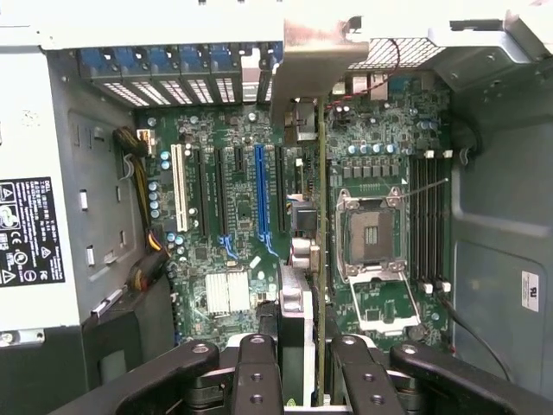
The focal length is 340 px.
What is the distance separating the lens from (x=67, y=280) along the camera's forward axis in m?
0.206

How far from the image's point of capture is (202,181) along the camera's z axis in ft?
1.133

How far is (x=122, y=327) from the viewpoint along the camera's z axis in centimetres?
23.6

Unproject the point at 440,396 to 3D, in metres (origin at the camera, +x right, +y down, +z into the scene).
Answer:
(0.045, 0.051, 0.092)

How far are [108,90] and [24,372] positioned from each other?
0.657 ft

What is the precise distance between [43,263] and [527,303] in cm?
35.9

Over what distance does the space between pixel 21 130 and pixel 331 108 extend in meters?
0.258

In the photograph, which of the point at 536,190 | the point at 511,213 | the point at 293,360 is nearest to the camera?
the point at 293,360

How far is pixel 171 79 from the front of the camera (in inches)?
9.64

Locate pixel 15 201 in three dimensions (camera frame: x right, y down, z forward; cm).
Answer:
(-15.4, -0.6, 19.9)

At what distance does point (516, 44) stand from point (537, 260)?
162mm

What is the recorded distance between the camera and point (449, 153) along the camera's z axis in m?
0.345

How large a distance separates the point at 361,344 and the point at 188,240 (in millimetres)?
271

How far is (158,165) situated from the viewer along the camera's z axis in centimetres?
34.3

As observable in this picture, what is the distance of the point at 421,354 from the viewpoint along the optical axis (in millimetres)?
98

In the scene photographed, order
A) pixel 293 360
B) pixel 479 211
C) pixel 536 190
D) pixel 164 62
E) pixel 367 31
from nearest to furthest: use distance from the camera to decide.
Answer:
pixel 293 360 < pixel 367 31 < pixel 164 62 < pixel 536 190 < pixel 479 211

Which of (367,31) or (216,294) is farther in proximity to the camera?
(216,294)

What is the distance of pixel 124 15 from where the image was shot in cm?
19.0

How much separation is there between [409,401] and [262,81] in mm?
235

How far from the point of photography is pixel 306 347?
0.118 meters

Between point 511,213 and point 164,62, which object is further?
point 511,213

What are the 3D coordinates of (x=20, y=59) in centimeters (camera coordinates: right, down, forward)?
(-14.5, -8.7, 19.2)

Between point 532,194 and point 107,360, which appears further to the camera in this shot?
point 532,194
